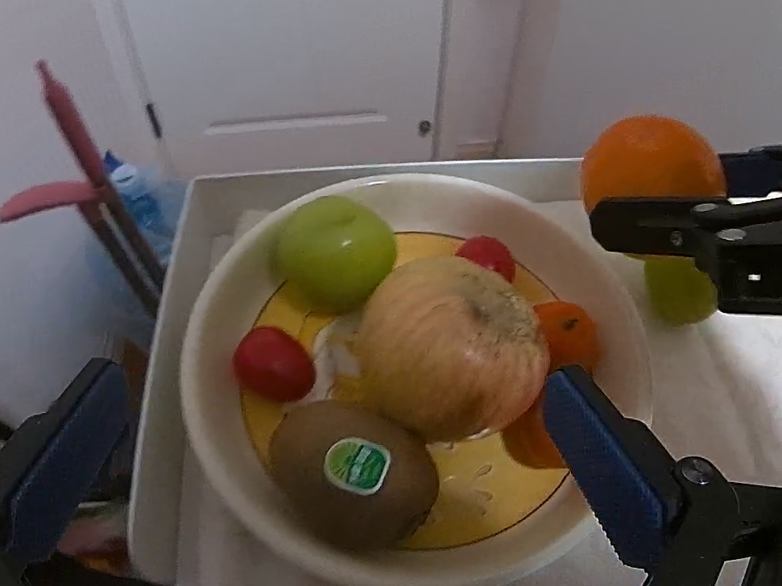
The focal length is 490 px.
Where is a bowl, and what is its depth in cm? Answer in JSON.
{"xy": [453, 206], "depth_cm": 25.3}
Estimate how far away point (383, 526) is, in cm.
13.9
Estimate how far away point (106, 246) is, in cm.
43.3
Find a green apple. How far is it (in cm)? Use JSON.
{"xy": [334, 249], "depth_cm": 20.3}
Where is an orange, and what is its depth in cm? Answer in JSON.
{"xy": [648, 156], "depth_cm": 14.4}
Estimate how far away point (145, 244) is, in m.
0.455
